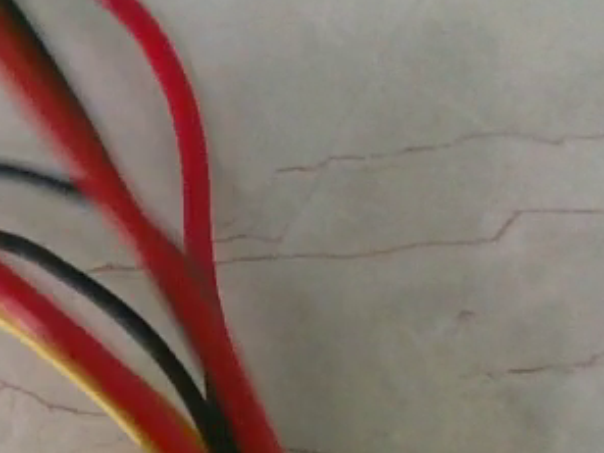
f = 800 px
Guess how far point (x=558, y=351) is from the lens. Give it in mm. 88
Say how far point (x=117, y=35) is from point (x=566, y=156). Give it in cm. 5.0
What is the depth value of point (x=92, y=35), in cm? 8.6
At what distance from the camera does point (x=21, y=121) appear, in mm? 88
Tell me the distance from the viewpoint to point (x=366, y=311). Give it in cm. 8.9
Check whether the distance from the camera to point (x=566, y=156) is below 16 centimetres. yes
